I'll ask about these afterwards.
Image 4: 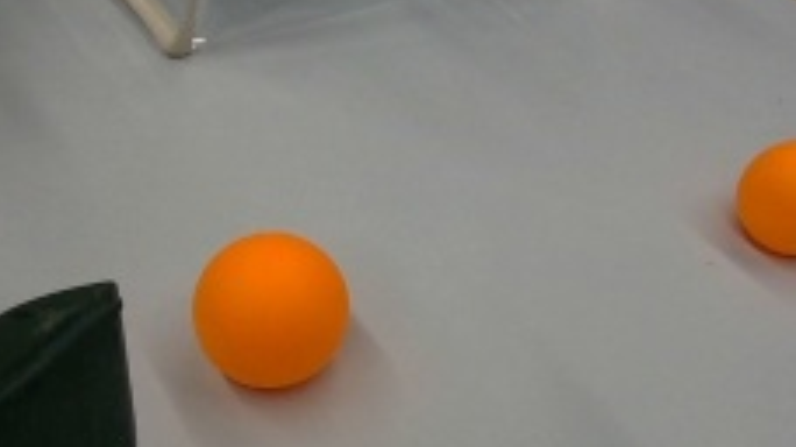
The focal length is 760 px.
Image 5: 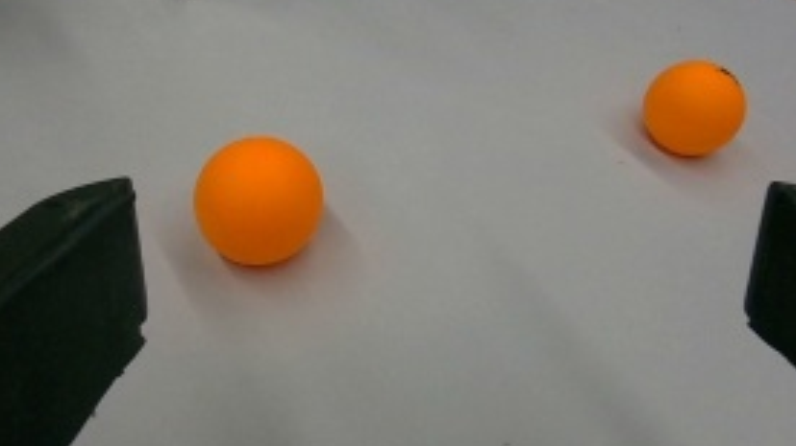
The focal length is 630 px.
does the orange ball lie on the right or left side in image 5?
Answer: left
